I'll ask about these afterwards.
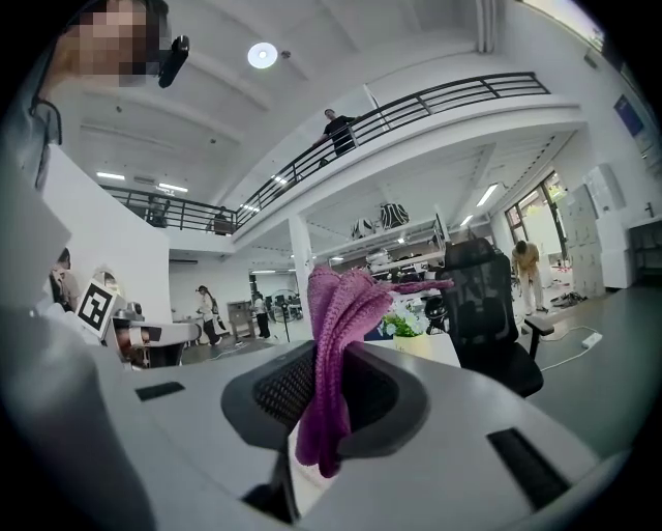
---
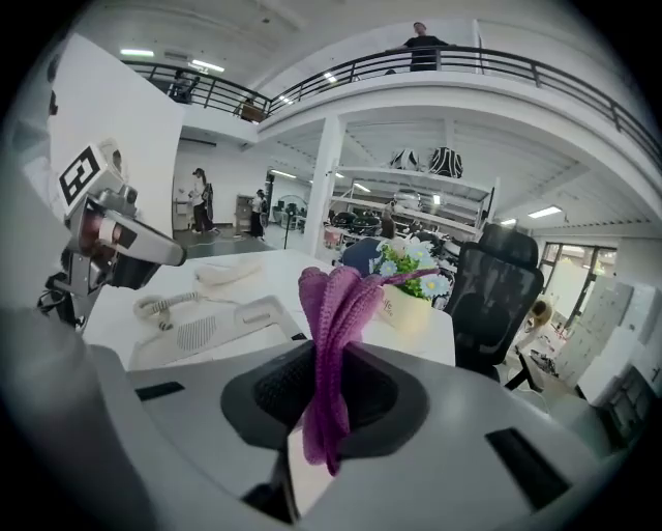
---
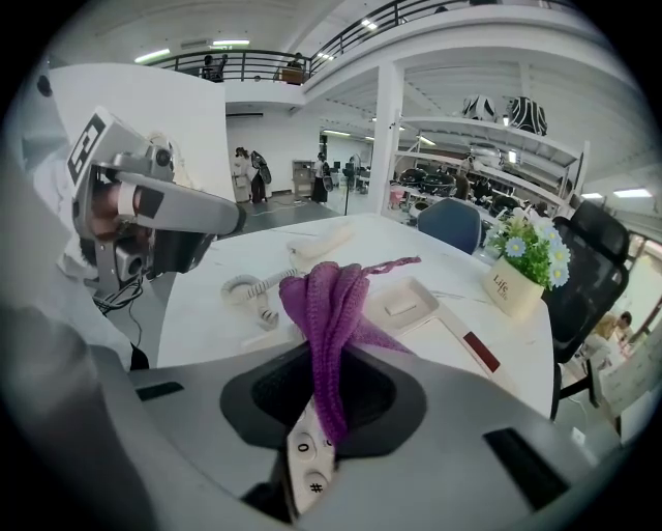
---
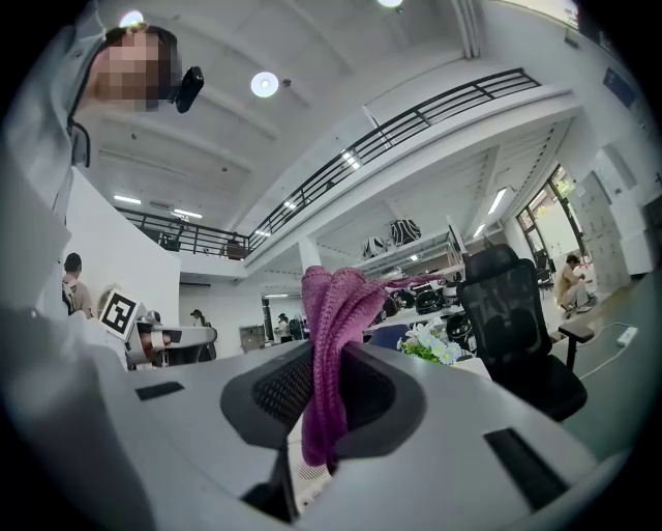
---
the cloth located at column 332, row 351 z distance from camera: 0.09m.
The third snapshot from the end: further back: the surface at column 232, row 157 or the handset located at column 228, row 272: The surface at column 232, row 157.
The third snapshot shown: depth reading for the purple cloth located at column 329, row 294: 0.10m.
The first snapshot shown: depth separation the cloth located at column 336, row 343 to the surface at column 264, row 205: 3.55m.
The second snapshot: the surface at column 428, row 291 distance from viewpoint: 0.23m.
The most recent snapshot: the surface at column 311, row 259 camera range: 2.57m.
